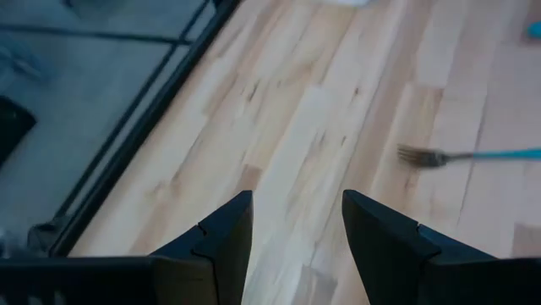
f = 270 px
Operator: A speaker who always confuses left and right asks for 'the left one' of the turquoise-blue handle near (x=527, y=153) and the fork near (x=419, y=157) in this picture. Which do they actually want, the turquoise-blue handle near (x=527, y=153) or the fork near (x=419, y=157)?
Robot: the turquoise-blue handle
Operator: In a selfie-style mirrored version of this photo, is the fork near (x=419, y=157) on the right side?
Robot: no
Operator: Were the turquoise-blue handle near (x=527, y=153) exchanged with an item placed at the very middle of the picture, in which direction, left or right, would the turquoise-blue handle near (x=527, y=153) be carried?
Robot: left
